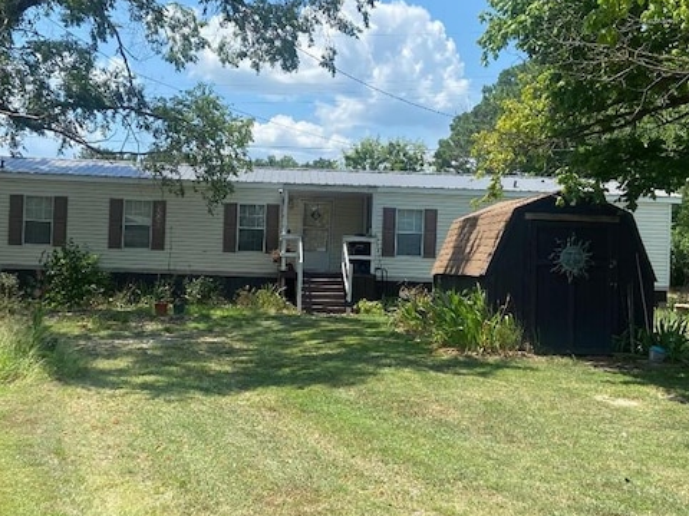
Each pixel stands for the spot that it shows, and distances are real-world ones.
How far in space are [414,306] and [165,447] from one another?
9.03 m

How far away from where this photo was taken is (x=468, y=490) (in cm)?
483

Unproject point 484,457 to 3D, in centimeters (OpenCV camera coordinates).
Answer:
(101, 145, 564)

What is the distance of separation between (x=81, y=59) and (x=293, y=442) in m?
13.9

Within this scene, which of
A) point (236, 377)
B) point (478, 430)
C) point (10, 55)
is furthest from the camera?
point (10, 55)

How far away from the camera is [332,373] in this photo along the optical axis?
944 cm

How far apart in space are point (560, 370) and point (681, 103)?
3563mm

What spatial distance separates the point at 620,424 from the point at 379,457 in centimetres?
259

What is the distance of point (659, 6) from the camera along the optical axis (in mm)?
6559

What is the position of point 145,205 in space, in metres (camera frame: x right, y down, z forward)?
(-5.13, -1.35, 19.90)

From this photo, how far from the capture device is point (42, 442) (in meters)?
5.85

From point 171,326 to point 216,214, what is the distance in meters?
5.78

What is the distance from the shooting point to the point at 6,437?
5.87 m

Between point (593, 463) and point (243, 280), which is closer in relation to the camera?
point (593, 463)

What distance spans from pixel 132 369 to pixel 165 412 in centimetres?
277

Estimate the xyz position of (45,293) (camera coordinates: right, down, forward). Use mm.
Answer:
(-7192, 846, 18450)

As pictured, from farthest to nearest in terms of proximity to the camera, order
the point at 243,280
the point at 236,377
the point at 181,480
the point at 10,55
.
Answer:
the point at 243,280, the point at 10,55, the point at 236,377, the point at 181,480

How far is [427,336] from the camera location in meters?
13.0

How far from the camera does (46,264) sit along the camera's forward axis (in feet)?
61.9

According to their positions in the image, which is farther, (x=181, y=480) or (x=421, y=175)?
(x=421, y=175)

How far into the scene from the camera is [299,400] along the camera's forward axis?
7.75 meters

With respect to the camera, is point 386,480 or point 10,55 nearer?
point 386,480

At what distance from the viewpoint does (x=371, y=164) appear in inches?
2345
